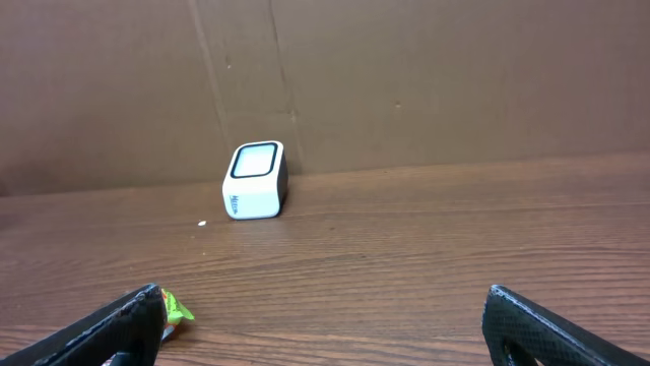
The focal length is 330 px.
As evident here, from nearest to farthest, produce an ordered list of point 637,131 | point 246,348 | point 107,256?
point 246,348 → point 107,256 → point 637,131

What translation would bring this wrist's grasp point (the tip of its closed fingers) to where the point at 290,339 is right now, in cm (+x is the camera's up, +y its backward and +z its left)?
(-11.4, -21.6, 2.9)

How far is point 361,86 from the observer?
574 millimetres

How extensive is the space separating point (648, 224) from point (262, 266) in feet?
1.51

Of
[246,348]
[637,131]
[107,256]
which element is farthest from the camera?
[637,131]

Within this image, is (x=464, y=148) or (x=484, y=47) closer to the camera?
(x=484, y=47)

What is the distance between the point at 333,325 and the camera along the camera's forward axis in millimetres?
318

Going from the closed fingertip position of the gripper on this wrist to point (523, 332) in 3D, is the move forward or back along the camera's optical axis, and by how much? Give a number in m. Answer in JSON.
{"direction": "back", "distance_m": 0.019}

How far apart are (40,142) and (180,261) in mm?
568

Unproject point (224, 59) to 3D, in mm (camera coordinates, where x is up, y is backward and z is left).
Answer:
(220, -592, 175)

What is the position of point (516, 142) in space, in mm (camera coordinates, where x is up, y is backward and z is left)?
(67, -569, -338)

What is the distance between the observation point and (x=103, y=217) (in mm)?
621

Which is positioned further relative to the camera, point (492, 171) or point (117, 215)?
point (117, 215)

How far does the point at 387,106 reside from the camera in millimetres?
581

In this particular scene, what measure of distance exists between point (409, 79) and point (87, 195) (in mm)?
728

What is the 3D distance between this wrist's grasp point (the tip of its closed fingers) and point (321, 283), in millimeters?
290

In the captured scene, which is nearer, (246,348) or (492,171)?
(246,348)

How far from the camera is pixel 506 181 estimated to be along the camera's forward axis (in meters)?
0.52

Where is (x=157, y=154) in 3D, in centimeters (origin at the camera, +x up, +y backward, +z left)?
(5.9, -70.3, 35.2)

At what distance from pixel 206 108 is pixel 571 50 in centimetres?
62.4

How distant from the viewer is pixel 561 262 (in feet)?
1.14

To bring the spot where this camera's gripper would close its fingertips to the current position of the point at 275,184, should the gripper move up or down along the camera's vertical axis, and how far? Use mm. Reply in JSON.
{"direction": "up", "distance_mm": 30}

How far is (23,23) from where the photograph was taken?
0.62 metres

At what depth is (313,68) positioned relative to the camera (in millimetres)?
575

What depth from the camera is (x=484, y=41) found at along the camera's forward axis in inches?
20.18

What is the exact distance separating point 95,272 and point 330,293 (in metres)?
0.34

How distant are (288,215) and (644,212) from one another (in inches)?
18.33
